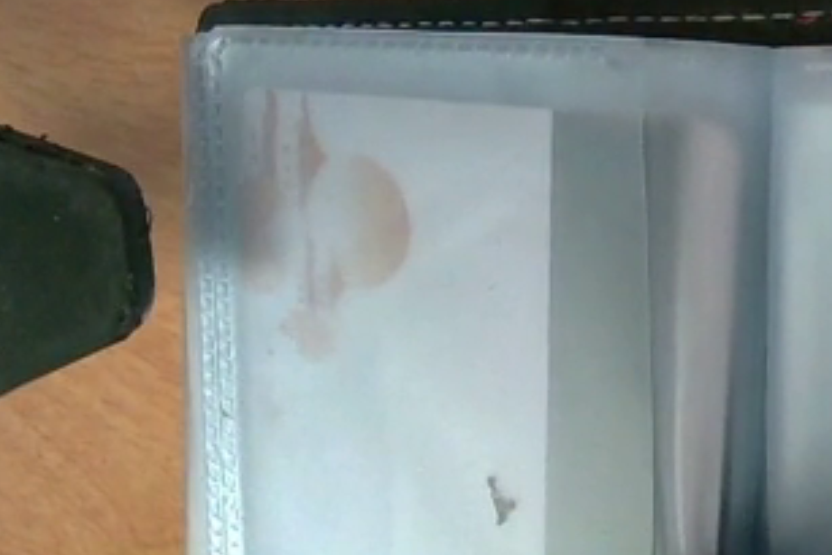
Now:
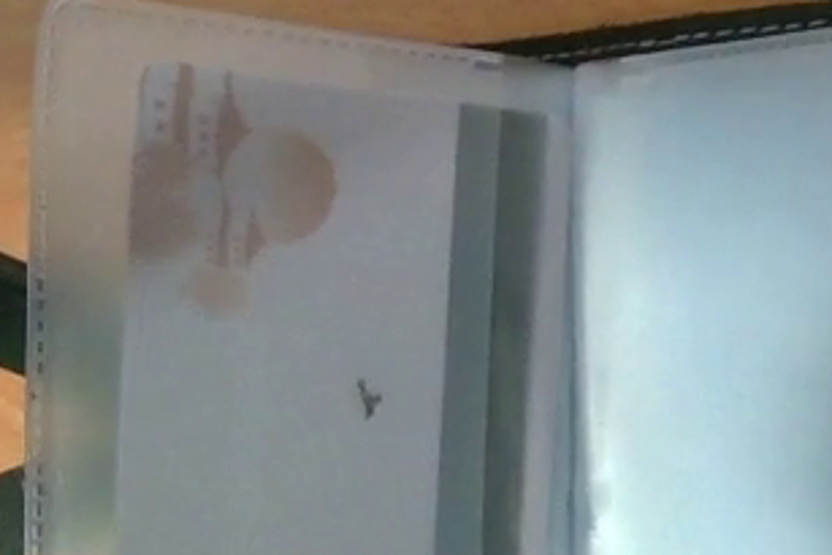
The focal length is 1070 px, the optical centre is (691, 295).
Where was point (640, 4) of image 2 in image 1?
out of view
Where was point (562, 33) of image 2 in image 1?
out of view
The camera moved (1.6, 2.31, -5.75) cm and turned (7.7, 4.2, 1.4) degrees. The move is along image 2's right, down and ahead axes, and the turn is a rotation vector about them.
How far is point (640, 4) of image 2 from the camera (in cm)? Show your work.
Match in image 1: out of view, so can't triangulate
Estimated depth ≈ 14.4 cm
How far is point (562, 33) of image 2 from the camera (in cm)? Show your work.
Match in image 1: out of view, so can't triangulate
Estimated depth ≈ 15.0 cm
